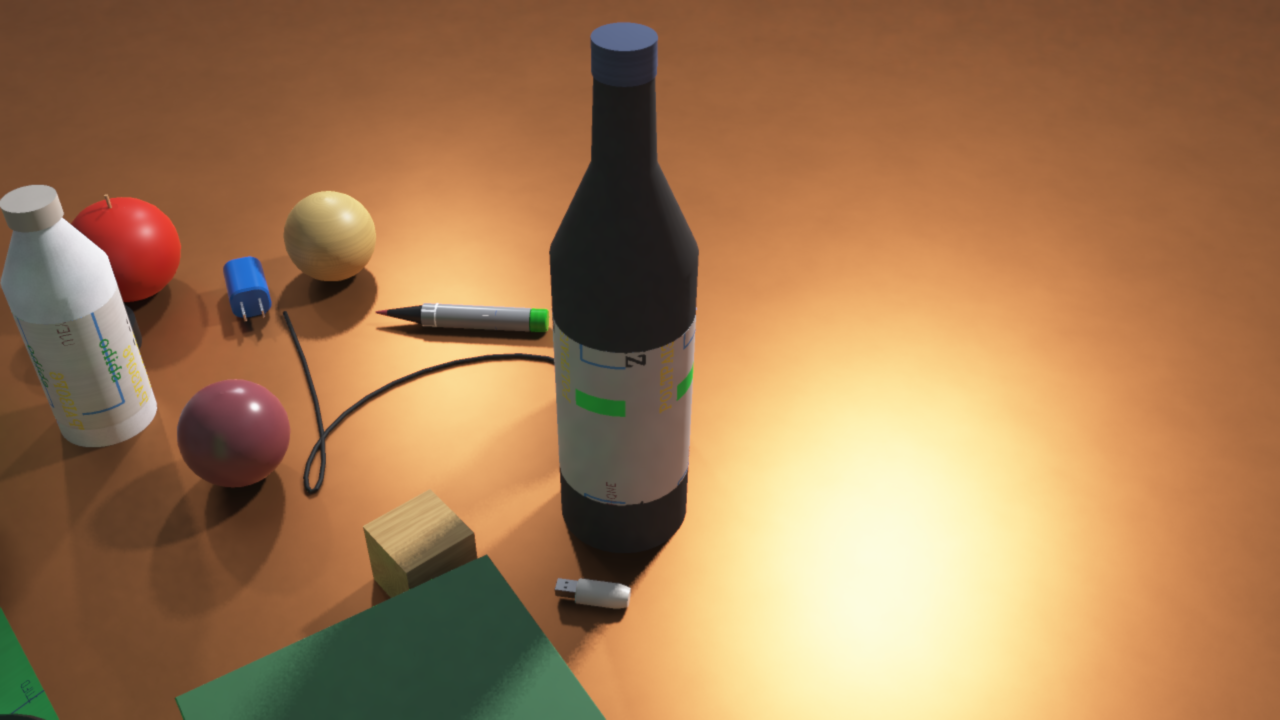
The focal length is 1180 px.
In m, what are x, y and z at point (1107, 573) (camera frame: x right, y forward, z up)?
(0.269, 0.681, -0.123)

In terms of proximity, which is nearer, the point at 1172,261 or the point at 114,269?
the point at 114,269

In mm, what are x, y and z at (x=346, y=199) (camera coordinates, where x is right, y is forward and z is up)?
(-215, 868, 118)

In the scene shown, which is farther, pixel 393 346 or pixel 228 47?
pixel 228 47

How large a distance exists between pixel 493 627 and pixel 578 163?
534mm

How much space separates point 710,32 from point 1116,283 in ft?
1.75

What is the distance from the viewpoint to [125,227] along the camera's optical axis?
0.83 metres

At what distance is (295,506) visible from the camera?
716 millimetres

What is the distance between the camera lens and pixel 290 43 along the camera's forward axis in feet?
4.00

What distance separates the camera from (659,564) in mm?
683

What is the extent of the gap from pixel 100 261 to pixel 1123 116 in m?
0.89

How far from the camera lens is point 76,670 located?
2.046 ft

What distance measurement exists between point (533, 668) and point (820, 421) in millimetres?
285

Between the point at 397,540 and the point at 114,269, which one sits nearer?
the point at 397,540

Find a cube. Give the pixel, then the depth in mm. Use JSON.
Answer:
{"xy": [417, 543], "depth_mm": 637}

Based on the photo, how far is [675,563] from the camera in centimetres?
68.4

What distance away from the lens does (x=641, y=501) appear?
0.66 meters

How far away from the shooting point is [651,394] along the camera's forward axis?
616mm
